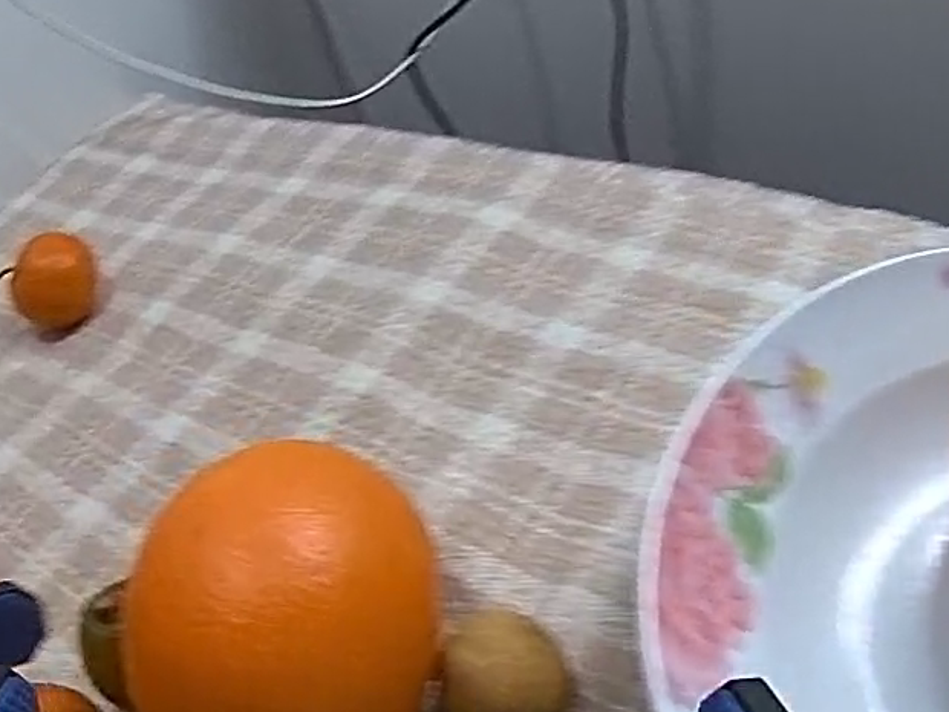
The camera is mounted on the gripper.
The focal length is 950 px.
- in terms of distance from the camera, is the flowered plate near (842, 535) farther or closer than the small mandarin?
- Closer
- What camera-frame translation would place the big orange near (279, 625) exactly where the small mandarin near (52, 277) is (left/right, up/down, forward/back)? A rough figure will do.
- 10 cm left, 9 cm up, 17 cm forward
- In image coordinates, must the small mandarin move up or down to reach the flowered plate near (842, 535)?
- Down
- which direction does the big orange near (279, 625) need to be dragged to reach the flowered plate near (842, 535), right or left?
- Right
